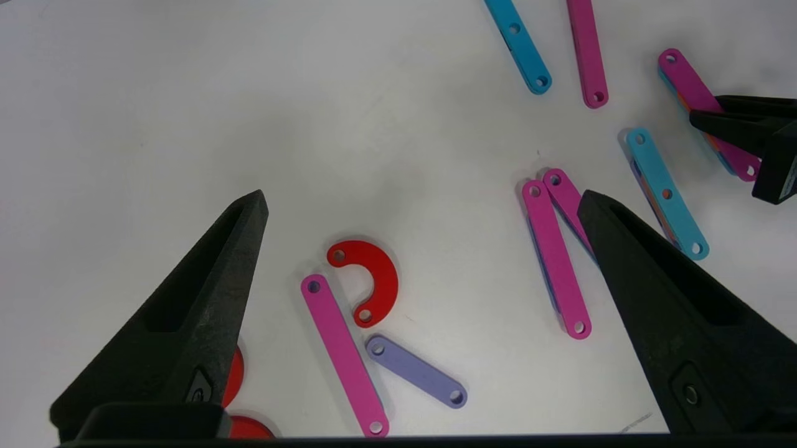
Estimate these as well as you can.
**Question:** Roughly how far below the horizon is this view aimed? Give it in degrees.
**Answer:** 83

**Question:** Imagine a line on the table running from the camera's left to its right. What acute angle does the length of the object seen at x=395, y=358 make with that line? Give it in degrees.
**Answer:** 32

